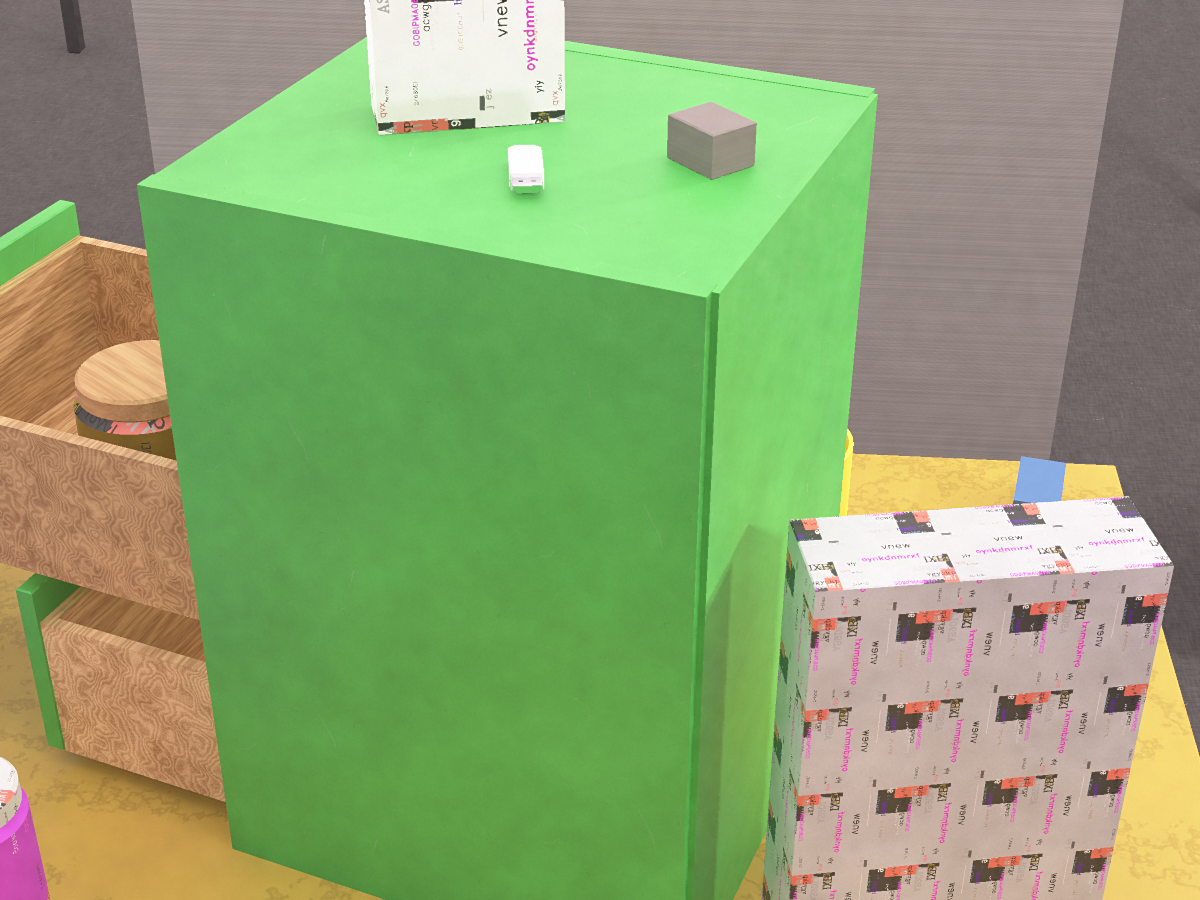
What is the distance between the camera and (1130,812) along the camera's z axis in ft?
3.769

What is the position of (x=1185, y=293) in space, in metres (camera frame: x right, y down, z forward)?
(1.071, -0.286, 3.339)

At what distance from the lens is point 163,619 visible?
1234 mm

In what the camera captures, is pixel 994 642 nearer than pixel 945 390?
Yes

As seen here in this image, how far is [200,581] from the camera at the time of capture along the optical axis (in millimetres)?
1007

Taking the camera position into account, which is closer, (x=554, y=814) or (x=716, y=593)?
(x=716, y=593)

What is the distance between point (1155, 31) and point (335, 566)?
4.014m

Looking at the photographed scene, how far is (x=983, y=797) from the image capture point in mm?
957

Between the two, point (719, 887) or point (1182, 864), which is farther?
point (1182, 864)

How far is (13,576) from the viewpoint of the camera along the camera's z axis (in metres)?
1.353

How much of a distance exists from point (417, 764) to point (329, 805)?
81mm

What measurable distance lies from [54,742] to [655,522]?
51.2 centimetres

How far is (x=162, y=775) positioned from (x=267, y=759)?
120mm

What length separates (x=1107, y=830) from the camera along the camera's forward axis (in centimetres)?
98.2

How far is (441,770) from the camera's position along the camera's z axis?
100.6 centimetres

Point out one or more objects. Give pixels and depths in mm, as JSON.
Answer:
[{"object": "plug", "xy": [525, 169], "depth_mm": 875}]

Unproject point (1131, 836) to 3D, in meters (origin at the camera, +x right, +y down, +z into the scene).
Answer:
(0.329, 0.239, 1.131)

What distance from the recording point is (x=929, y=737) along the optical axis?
3.048 feet
